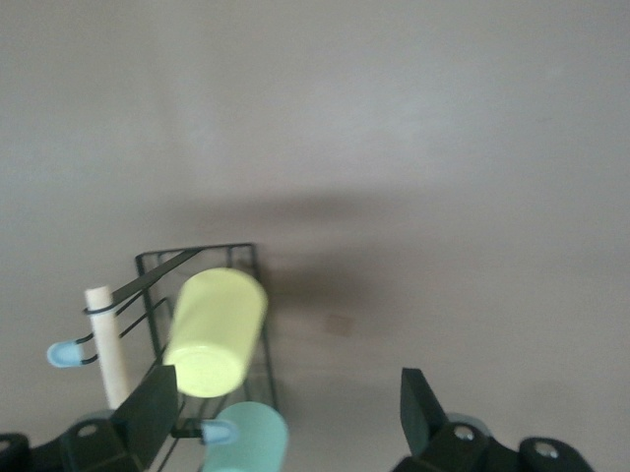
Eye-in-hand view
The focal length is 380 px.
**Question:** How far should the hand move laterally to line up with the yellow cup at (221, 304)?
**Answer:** I'd say 0.062 m left.

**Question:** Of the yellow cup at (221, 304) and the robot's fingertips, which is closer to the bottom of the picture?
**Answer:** The robot's fingertips are nearer the bottom of the picture than the yellow cup at (221, 304).

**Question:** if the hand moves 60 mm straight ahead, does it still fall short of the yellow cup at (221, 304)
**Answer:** Yes

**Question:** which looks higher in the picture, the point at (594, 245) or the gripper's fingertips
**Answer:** The point at (594, 245) is higher in the picture.

